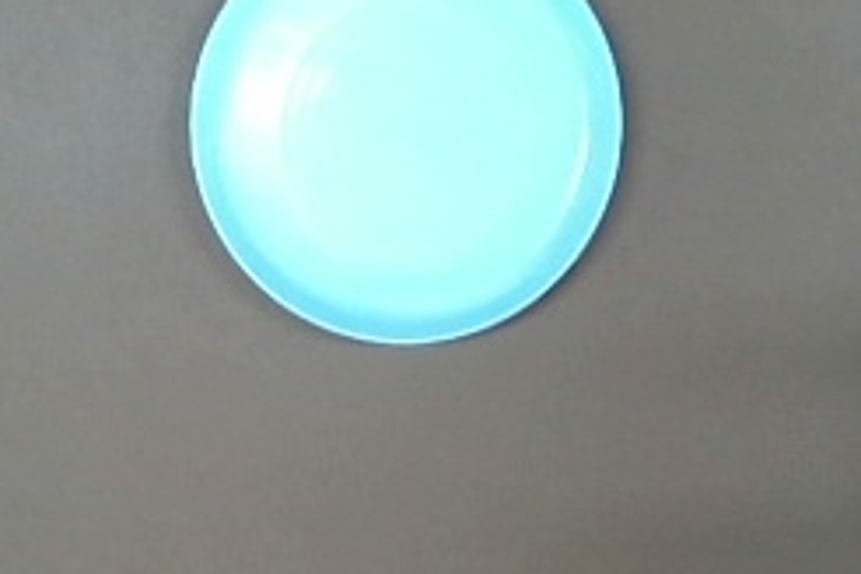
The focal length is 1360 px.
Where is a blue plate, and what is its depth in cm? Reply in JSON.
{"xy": [407, 89], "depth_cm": 58.7}
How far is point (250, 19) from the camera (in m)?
0.580
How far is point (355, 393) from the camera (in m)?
0.619
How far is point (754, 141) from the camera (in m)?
0.593
